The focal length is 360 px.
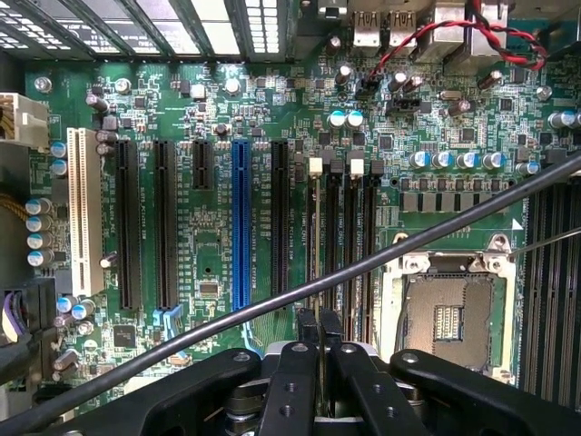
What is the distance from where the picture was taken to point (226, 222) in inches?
7.73

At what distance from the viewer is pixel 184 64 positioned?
19.0cm

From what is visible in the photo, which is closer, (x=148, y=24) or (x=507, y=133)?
(x=148, y=24)

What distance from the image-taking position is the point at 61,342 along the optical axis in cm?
19.7

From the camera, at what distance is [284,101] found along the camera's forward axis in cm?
19.3

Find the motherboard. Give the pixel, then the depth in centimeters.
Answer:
[209,263], 19.8 centimeters

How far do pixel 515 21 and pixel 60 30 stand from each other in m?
0.219

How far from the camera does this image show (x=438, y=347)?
202 mm

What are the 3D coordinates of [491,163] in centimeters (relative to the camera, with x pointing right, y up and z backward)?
(10.8, 3.1, -19.0)

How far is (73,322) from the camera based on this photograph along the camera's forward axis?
19.7 centimetres

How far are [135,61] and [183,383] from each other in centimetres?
17.0

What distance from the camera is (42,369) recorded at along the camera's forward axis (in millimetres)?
185

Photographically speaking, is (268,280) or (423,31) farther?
(268,280)

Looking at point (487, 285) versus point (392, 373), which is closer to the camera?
point (392, 373)

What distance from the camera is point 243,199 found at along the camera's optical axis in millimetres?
189

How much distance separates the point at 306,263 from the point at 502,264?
109 mm

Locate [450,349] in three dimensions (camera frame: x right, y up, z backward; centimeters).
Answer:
(9.2, -7.2, -20.2)

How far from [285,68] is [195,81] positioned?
0.049 metres
